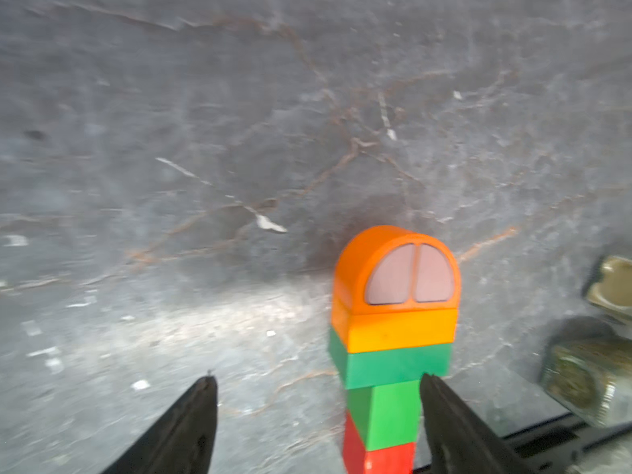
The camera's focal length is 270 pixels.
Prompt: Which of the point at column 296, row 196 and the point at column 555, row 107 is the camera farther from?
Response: Between the point at column 296, row 196 and the point at column 555, row 107, the object deeper in the scene is the point at column 555, row 107.

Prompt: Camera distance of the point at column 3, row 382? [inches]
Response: From where the picture was taken, the point at column 3, row 382 is about 5.0 inches away.

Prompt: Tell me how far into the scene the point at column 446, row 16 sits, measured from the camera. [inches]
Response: The depth of the point at column 446, row 16 is 6.0 inches.

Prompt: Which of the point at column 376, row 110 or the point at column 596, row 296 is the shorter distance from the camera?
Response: Of the point at column 376, row 110 and the point at column 596, row 296, the shallower in depth is the point at column 376, row 110.

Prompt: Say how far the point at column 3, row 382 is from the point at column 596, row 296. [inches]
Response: The direct distance between the point at column 3, row 382 and the point at column 596, row 296 works out to 15.1 inches.

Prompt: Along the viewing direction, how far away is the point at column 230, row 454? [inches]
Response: In camera coordinates, the point at column 230, row 454 has a depth of 6.4 inches.

